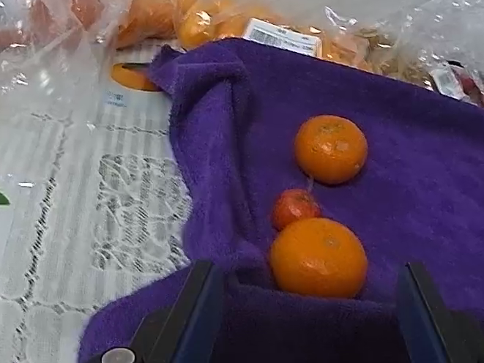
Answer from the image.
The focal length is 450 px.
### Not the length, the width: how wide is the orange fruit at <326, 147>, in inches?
Around 1.6 inches

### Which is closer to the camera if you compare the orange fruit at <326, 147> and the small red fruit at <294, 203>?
The small red fruit

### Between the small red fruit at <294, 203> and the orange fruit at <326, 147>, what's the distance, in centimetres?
Around 4.8 centimetres

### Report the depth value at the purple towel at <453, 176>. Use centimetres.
Around 31.9 centimetres

